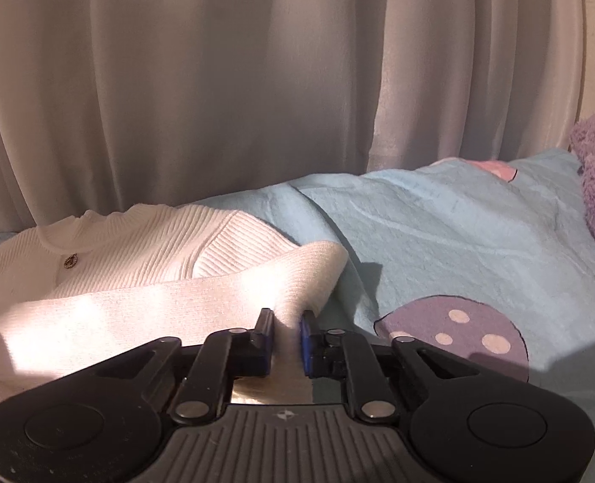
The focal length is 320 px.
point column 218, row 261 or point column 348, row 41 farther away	Point column 348, row 41
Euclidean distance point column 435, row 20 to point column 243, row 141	31 centimetres
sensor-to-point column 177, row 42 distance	29 centimetres
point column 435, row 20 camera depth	31 centimetres
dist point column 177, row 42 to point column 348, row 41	21 centimetres
